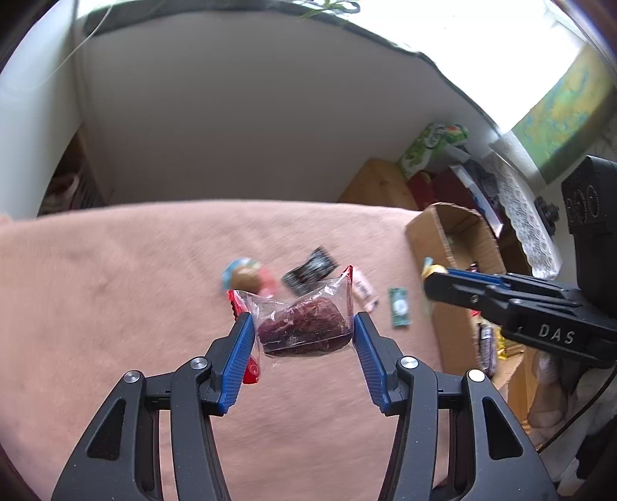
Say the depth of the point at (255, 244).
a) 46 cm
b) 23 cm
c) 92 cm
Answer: b) 23 cm
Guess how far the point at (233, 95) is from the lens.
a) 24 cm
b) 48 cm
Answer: b) 48 cm
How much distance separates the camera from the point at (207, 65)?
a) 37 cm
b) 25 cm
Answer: a) 37 cm
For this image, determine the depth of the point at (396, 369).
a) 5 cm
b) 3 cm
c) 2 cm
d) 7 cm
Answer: d) 7 cm
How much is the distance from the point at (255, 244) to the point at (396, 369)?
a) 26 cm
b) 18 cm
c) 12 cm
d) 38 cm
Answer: b) 18 cm
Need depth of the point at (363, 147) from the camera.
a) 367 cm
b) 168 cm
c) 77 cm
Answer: c) 77 cm
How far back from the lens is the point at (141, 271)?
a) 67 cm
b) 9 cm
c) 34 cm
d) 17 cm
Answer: d) 17 cm
